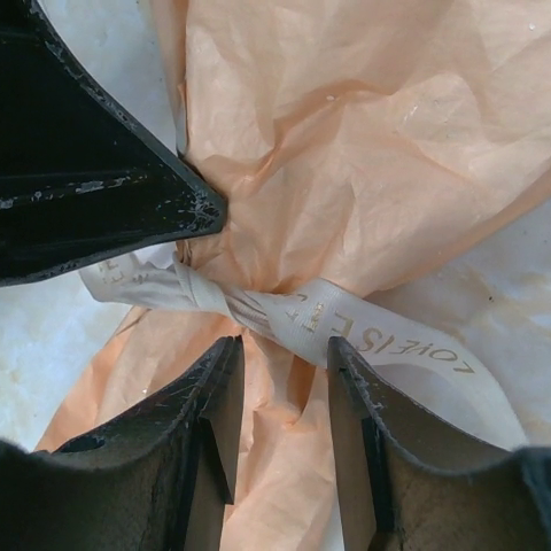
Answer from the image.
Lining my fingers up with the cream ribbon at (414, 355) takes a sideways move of 4.2 cm to the right.
